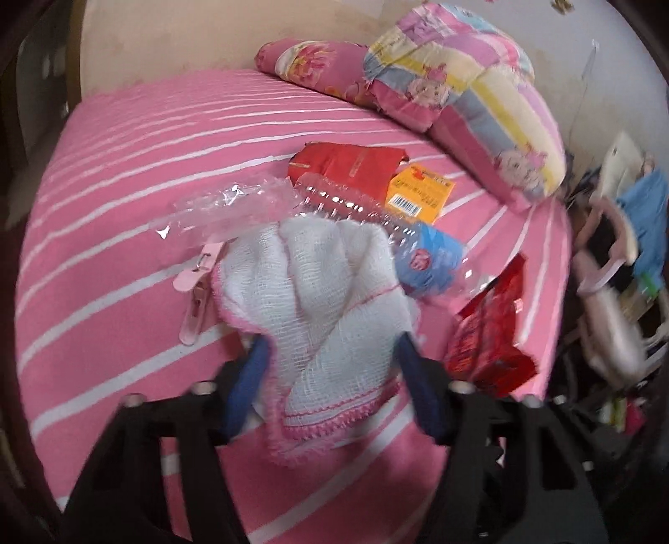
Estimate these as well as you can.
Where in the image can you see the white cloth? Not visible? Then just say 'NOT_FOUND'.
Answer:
(326, 293)
